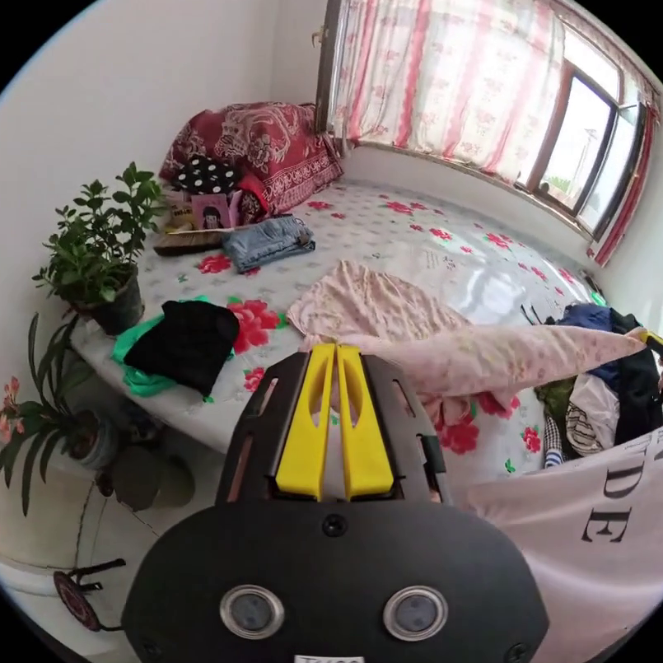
### In this picture, how far from the camera is the point at <181, 417>?
(A) 39.6 inches
(B) 18.1 inches
B

### What depth does the camera see the point at <487, 223> at?
(A) 62.0 inches
(B) 37.7 inches
A

### Is the point at <262, 276> located more distant from the camera compared to the point at <310, 202>?
(A) Yes
(B) No
B

